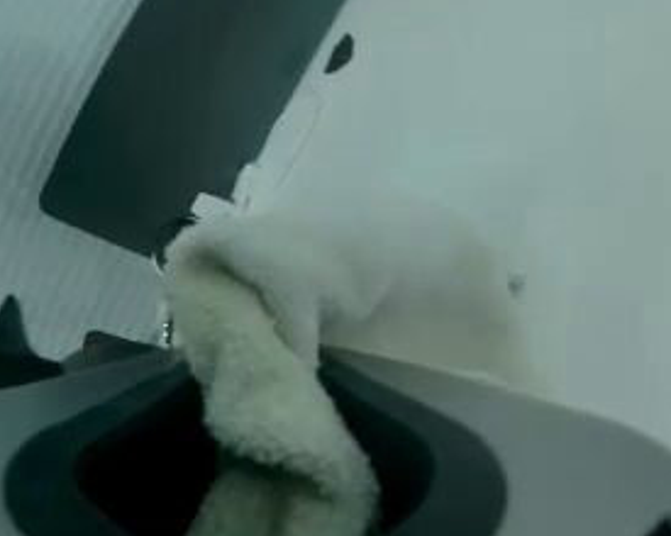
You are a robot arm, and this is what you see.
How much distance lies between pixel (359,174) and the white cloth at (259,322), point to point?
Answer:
25.1 cm
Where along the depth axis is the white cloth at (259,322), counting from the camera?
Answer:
9.2 cm
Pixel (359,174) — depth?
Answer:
32.1 cm
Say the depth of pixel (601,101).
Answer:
17.2 cm
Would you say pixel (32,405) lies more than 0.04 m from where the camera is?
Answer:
yes
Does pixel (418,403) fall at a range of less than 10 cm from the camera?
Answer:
yes
